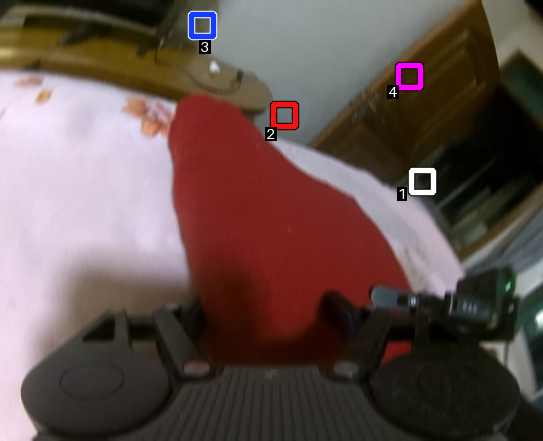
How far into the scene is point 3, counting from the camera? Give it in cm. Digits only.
61.1

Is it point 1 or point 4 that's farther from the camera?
point 1

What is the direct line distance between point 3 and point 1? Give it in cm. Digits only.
334.6

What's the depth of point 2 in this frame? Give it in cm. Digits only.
108.8

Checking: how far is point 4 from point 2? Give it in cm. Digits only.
67.4

